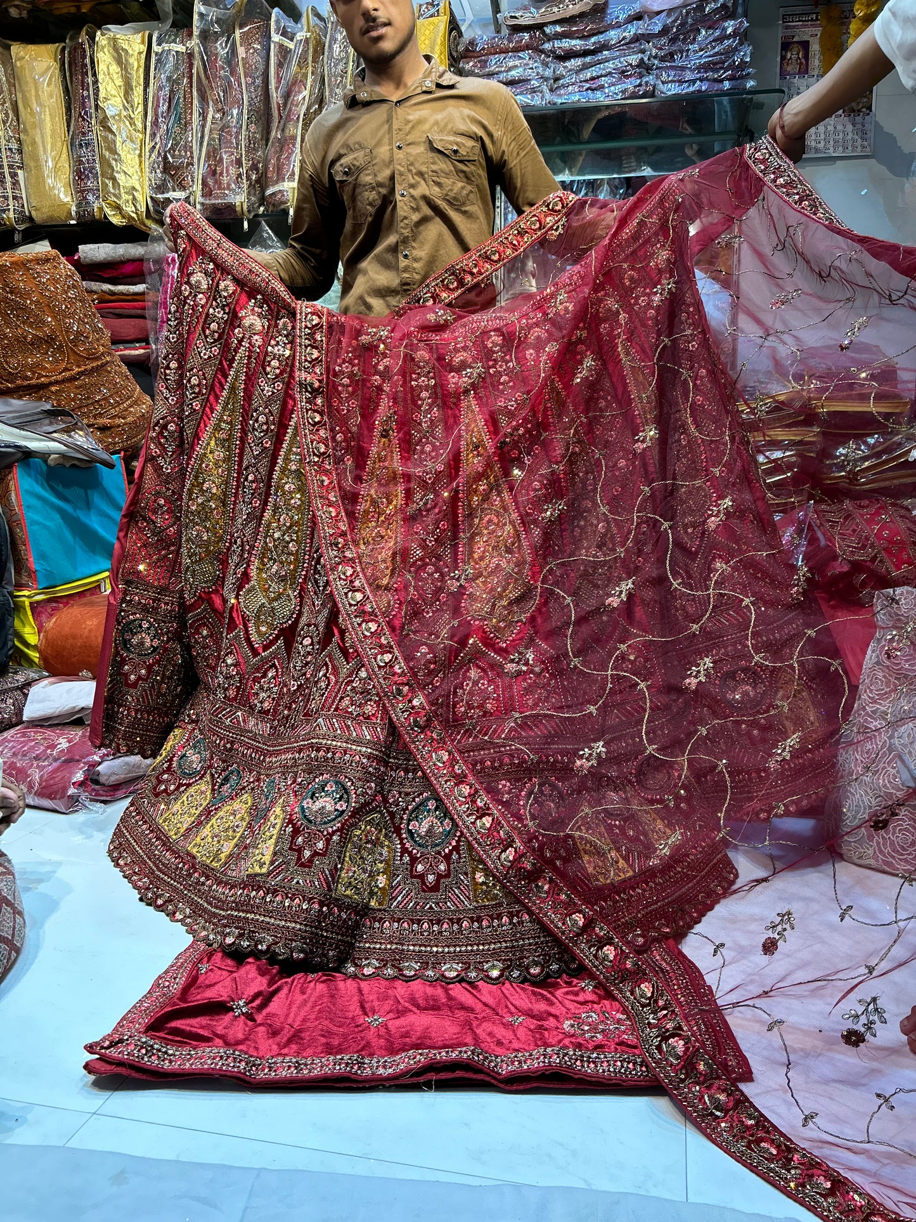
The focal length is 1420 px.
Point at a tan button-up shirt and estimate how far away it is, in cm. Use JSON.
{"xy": [404, 187], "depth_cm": 235.8}
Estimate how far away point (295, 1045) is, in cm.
185.3
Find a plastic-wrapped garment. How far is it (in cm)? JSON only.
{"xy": [253, 100], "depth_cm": 355.9}
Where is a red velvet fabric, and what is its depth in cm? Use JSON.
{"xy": [370, 1027], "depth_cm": 188.3}
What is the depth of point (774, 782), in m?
1.923
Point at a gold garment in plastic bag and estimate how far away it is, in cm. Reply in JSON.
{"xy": [122, 125], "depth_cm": 372.6}
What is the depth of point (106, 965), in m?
2.046
